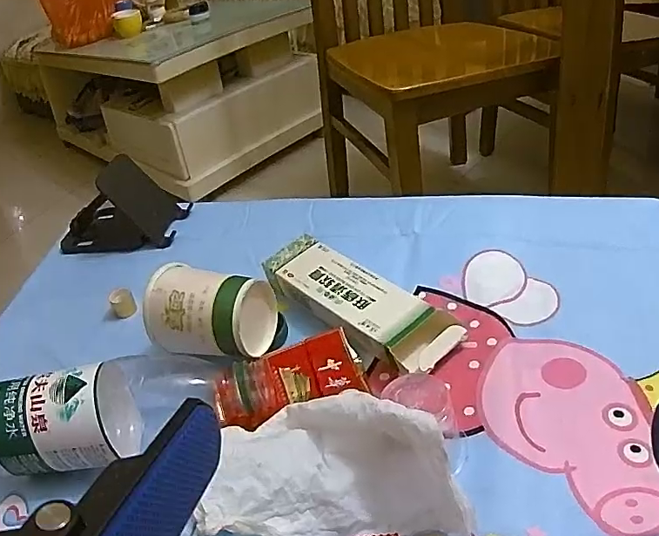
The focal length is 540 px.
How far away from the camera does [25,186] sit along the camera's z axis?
1.962 metres

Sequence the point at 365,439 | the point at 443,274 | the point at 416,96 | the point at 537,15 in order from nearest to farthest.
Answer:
the point at 365,439 → the point at 443,274 → the point at 416,96 → the point at 537,15

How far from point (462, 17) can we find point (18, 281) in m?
1.458

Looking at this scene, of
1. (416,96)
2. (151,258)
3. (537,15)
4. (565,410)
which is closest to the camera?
(565,410)

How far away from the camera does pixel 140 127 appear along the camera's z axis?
149.3 centimetres

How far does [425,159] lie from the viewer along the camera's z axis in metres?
1.538

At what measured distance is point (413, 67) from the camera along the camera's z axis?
0.923m

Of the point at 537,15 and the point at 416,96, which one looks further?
the point at 537,15

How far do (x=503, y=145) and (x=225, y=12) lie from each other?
1002mm

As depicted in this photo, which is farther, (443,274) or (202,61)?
(202,61)

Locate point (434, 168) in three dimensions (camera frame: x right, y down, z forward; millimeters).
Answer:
(298, -285, 1493)

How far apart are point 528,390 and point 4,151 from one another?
287.2cm

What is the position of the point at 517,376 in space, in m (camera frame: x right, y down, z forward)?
(0.118, 0.070, 0.321)

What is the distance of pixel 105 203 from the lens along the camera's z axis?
555 mm

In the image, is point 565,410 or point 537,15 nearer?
point 565,410

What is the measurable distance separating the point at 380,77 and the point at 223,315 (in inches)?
27.38

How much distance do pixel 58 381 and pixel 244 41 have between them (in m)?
1.329

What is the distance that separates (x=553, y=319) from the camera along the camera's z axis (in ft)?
1.165

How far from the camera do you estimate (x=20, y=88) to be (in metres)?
2.583

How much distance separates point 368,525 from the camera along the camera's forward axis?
0.816 ft

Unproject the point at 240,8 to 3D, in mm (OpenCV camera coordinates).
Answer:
(-324, -844, 1611)

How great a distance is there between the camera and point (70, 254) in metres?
0.536

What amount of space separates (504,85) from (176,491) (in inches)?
37.39
